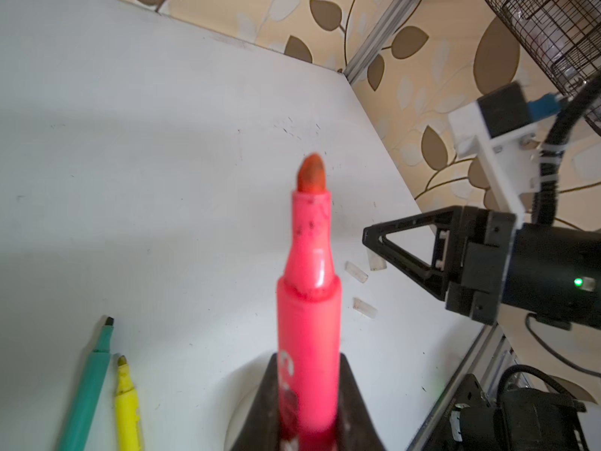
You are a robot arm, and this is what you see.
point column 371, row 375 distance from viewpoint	34 centimetres
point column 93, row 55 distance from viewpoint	33 centimetres
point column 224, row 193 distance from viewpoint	34 centimetres
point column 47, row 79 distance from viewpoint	29 centimetres
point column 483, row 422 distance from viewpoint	33 centimetres
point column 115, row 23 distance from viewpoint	37 centimetres
